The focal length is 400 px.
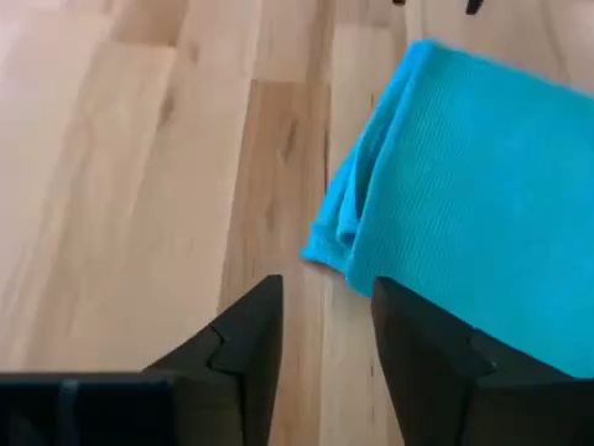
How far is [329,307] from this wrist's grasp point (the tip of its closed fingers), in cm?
6.2

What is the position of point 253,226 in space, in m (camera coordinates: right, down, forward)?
(-0.020, 0.001, 0.183)

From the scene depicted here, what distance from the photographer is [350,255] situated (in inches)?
6.83

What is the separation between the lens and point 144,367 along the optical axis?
6.10 inches

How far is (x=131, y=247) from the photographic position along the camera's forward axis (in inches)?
6.90

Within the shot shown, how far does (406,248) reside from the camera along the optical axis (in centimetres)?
17.6

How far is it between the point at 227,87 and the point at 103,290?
12.1 cm

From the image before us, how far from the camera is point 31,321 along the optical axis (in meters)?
0.160

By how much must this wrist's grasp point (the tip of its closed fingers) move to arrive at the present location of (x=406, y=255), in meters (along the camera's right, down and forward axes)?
(0.037, -0.006, 0.065)

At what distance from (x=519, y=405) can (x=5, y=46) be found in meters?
0.280

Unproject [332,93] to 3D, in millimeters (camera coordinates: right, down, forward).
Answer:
(19, -70, 218)

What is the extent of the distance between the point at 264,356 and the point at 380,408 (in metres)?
0.103

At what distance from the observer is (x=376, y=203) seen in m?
0.181

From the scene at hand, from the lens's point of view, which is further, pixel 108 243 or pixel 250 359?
pixel 108 243

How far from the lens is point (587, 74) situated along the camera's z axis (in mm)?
235

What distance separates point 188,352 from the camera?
63mm

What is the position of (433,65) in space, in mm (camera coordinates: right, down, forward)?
(73, -84, 214)

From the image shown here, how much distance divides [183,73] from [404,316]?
190mm

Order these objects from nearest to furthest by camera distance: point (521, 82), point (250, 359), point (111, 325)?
point (250, 359) → point (111, 325) → point (521, 82)

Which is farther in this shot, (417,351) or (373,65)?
(373,65)

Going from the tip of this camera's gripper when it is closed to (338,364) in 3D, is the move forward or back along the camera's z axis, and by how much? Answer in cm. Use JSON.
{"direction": "forward", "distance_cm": 5.0}

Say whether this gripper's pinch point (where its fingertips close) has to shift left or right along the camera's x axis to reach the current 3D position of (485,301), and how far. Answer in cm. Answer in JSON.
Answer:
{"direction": "right", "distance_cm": 7.0}

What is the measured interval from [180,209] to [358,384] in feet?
0.354

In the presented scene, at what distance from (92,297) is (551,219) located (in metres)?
0.207

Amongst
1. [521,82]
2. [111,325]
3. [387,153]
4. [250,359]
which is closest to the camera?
[250,359]

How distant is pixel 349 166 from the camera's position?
0.636 ft

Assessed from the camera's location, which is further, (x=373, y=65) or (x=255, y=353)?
(x=373, y=65)
